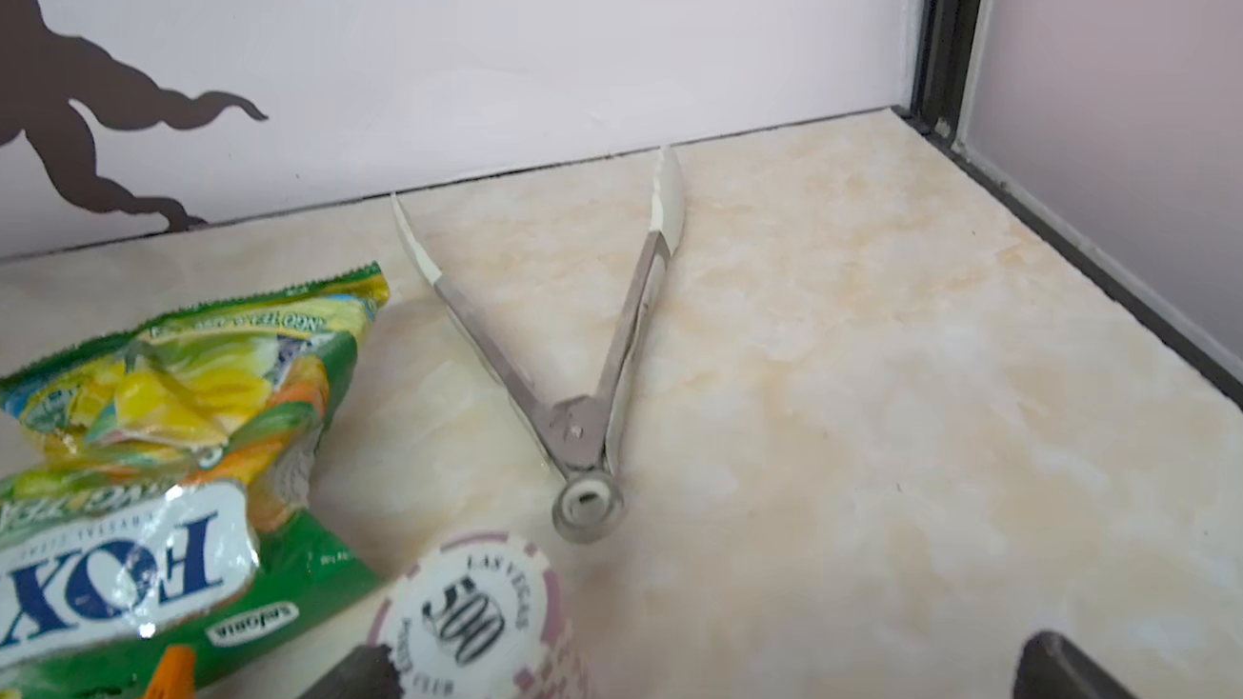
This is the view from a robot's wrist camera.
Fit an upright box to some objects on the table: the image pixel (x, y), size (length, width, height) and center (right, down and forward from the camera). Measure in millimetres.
1. metal tongs: [580, 435]; [110, 104, 17]; [-20, 27, 265] mm

